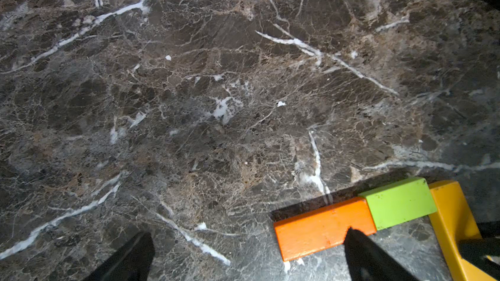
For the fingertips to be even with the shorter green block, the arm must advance 7.2 centimetres.
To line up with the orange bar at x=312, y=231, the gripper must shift right.
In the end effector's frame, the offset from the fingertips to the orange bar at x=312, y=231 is 6.1 centimetres right, 7.3 centimetres down and 5.8 centimetres forward.
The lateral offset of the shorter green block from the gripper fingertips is 14.2 centimetres right.
